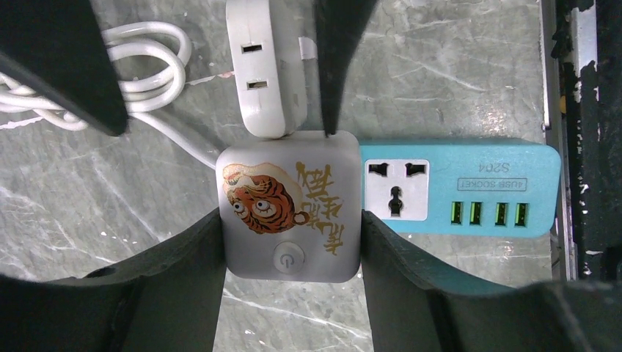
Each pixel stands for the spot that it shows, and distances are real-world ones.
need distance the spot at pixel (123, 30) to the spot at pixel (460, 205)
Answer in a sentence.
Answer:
In the real scene, the spot at pixel (123, 30) and the spot at pixel (460, 205) are separated by 245 mm, point to point.
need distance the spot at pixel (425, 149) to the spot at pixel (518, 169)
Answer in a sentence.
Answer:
In the real scene, the spot at pixel (425, 149) and the spot at pixel (518, 169) are separated by 46 mm, point to point.
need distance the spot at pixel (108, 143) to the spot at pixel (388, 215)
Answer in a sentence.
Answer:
In the real scene, the spot at pixel (108, 143) and the spot at pixel (388, 215) are separated by 214 mm, point to point.
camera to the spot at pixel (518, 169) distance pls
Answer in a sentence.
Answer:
The z-distance from the camera to the spot at pixel (518, 169) is 156 mm.
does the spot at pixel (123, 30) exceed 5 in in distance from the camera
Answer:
Yes.
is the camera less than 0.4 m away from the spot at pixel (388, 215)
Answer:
Yes.
